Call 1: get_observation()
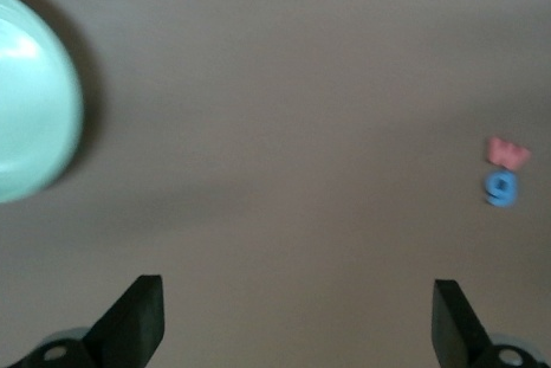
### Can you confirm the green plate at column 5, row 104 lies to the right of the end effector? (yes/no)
no

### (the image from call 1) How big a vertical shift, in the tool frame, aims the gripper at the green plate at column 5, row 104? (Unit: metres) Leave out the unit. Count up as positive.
0.062

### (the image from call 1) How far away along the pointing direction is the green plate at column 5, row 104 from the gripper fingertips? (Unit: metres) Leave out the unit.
0.252

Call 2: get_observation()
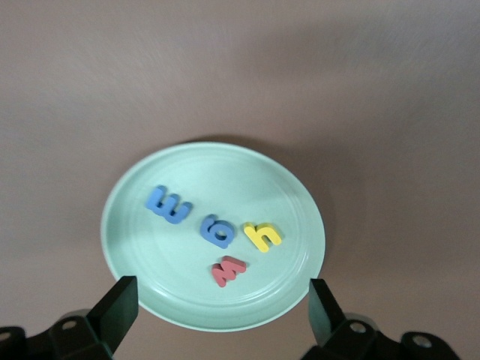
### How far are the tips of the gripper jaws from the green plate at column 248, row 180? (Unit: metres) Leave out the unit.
0.117

